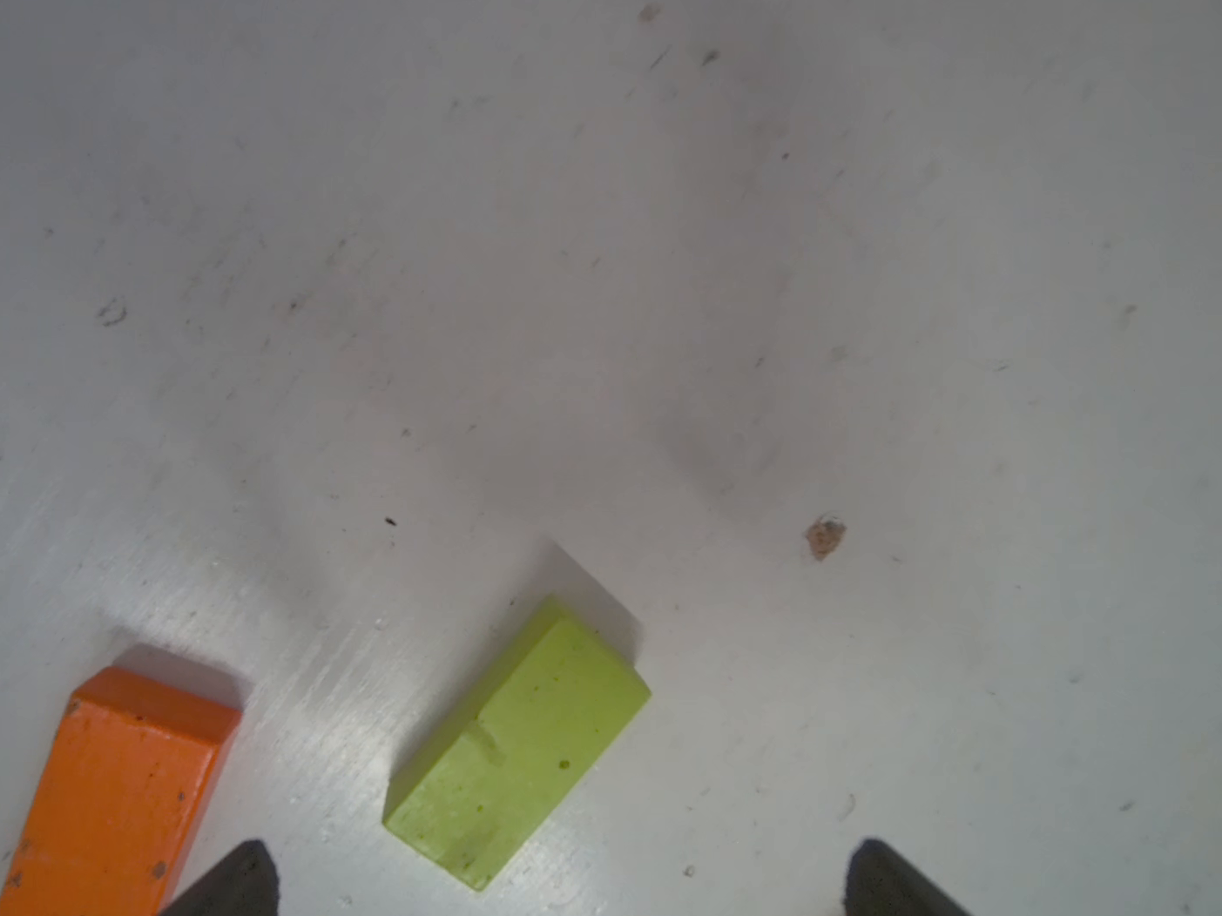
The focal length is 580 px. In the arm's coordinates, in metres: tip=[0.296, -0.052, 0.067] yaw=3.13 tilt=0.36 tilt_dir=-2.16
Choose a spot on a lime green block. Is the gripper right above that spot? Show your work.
Lime green block: at (556, 698)
Spot straight below the gripper: (495, 729)
Error right in the image ≈ 0.014 m
Error up in the image ≈ 0.006 m
Image right, in the arm's axes = (cos(yaw), sin(yaw)) = (cos(3.13), sin(3.13)) = (-1.000, 0.012)
Image up, in the arm's axes = (-sin(yaw), cos(yaw)) = (-0.012, -1.000)
Move = error right × image right + error up × image up = 0.014 × (-1.000, 0.012) + 0.006 × (-0.012, -1.000) = (-0.014, -0.006) m
Target = tip + move = (0.296, -0.052) + (-0.014, -0.006) = (0.282, -0.058) m
Length of the move = √((-0.014)² + (-0.006)²) = 0.015 m
Lined up (within 0.02 m)? 0.015 < 0.02, so yes
